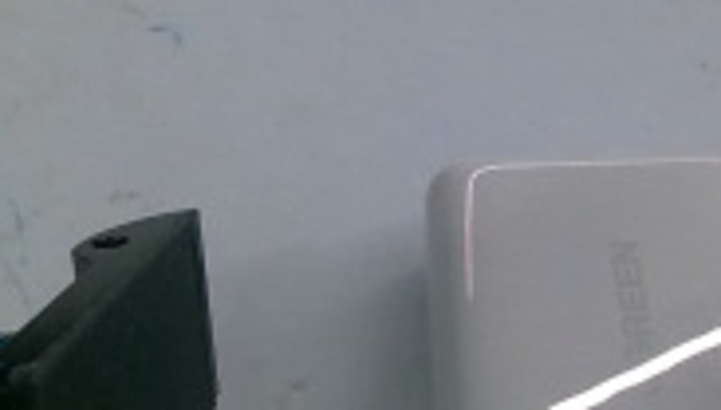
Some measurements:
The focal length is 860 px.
Prompt: Pick the nearer of the small white charger at (632,352) and the spot at pixel (325,262).
Response: the small white charger at (632,352)

Prompt: camera to the spot at pixel (719,341) distance pls
No need to be exact.
Response: I'd estimate 10cm.

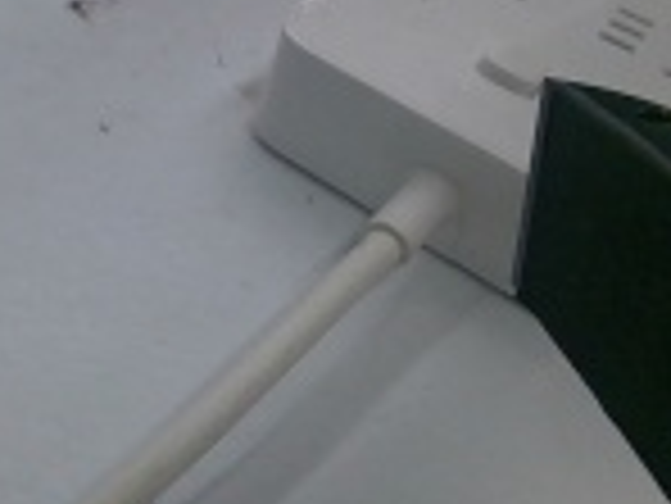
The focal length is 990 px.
Prompt: Pick the nearer of the spot at pixel (301,410) and the spot at pixel (564,56).
Response: the spot at pixel (301,410)

Prompt: camera to the spot at pixel (197,74) distance pls
No need to be exact.
Response: I'd estimate 23cm.

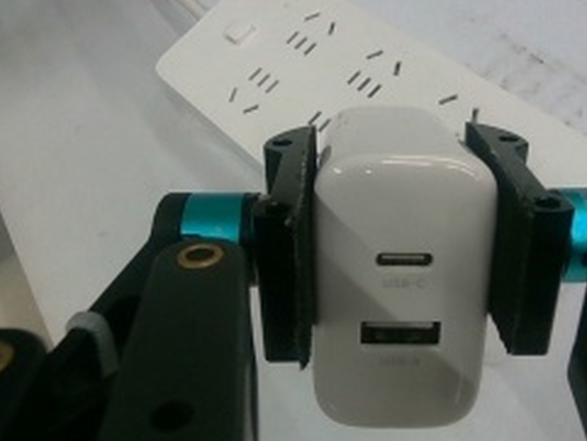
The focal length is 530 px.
Prompt: Pick the nearer of the white charger at (405,274) and the spot at pixel (498,427).
Response: the white charger at (405,274)

Prompt: camera to the spot at pixel (359,140) distance pls
No need to be exact.
Response: I'd estimate 10cm.

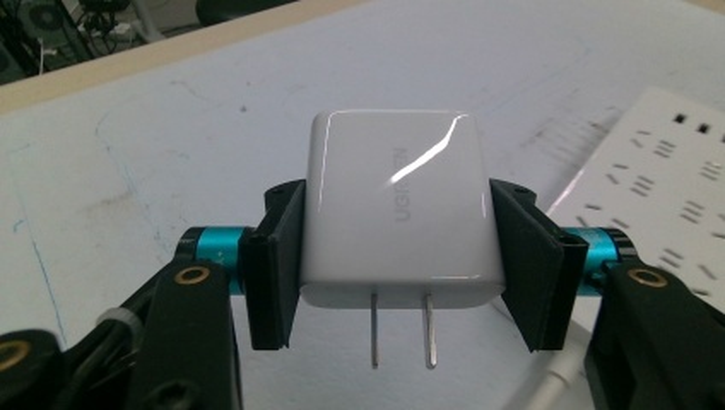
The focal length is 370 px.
Prompt: Pick the nearer of the spot at pixel (604,262) and the spot at pixel (313,390).
Response: the spot at pixel (604,262)

Prompt: camera to the spot at pixel (67,159) distance pls
No need to be exact.
Response: I'd estimate 24cm.

